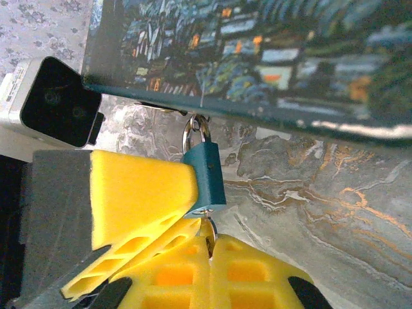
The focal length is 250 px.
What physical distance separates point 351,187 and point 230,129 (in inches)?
2.96

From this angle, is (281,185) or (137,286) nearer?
(137,286)

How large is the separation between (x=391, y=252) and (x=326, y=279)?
2.7cm

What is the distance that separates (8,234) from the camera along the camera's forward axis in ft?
0.317

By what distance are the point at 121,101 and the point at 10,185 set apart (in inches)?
8.59

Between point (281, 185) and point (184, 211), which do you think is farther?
point (281, 185)

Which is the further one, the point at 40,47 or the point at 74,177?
the point at 40,47

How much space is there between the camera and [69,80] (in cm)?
14.5

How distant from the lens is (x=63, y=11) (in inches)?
22.54

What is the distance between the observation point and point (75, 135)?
0.493 ft

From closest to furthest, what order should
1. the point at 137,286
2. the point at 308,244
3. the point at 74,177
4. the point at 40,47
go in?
the point at 137,286, the point at 74,177, the point at 308,244, the point at 40,47

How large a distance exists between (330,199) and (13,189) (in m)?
0.132

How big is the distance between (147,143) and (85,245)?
169mm

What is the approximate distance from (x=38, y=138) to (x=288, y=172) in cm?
13.1

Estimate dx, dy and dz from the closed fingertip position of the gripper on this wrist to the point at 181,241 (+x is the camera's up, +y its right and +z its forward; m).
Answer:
(-0.003, -0.013, 0.019)

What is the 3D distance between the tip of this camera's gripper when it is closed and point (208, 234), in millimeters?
6

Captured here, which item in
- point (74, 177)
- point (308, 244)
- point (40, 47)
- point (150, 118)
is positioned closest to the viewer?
point (74, 177)

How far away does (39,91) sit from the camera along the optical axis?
0.130m

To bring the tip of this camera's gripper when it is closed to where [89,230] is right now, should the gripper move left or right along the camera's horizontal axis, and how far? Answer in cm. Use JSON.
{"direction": "left", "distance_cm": 3.7}

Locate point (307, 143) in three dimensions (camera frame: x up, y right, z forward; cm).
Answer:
(0.5, 4.5, 11.2)

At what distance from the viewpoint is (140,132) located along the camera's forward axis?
0.253m

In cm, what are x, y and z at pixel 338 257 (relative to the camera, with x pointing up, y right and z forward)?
(-4.0, 5.1, 9.7)

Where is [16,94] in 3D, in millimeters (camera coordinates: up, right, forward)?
(31, -97, 127)

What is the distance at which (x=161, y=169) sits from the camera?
9.0 cm

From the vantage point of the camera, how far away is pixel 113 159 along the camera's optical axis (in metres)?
0.085

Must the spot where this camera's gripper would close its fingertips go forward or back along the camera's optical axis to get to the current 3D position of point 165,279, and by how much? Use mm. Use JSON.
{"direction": "back", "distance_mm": 20}

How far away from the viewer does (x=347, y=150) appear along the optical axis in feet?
0.322
